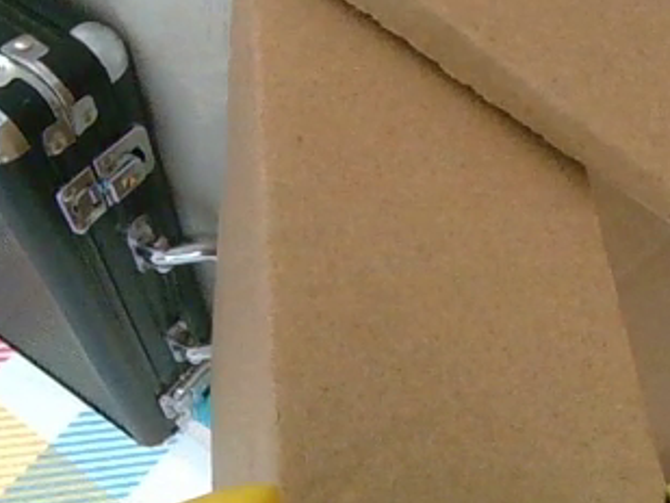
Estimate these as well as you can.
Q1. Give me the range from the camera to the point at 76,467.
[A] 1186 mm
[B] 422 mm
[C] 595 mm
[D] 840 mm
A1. [D] 840 mm

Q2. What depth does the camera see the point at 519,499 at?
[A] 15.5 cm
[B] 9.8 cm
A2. [B] 9.8 cm

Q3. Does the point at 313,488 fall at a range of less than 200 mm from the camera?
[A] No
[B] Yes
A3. [B] Yes

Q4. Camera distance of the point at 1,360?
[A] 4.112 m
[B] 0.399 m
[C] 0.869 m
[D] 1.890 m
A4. [C] 0.869 m

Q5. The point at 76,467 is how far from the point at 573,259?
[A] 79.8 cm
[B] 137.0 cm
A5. [A] 79.8 cm

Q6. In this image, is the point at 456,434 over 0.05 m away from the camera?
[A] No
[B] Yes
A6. [B] Yes

